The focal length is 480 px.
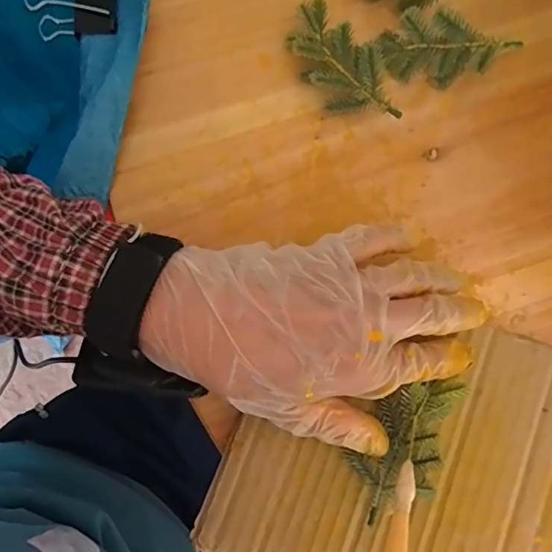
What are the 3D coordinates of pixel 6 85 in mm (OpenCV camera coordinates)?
(-441, -311, 761)

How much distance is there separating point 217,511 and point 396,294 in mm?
147

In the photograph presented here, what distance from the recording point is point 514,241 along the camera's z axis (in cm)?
30.6

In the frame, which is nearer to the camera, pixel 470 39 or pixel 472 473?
pixel 472 473

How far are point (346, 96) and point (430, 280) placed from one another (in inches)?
5.02

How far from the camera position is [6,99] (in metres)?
0.794

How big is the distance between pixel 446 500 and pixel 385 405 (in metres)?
0.059

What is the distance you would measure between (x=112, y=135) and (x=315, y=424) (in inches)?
8.02

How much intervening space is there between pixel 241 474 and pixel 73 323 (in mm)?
122

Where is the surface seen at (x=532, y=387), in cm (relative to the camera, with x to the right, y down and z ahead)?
(14.2, 6.2, 28.0)

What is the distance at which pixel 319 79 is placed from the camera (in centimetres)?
29.8

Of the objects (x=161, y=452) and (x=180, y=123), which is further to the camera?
(x=161, y=452)

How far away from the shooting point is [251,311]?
0.695 ft

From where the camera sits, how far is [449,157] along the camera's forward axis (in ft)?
1.030

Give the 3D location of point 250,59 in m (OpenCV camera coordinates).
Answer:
(-0.017, -0.142, 0.321)

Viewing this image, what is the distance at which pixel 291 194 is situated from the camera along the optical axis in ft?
0.991

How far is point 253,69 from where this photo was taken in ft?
1.048

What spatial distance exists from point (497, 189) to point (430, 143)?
0.050m

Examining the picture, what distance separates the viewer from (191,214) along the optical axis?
294mm

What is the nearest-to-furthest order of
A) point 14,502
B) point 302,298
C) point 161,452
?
1. point 302,298
2. point 14,502
3. point 161,452

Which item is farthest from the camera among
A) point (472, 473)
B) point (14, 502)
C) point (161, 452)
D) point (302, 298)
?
point (161, 452)

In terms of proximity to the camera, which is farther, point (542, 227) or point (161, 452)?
point (161, 452)

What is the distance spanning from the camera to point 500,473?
0.880 ft
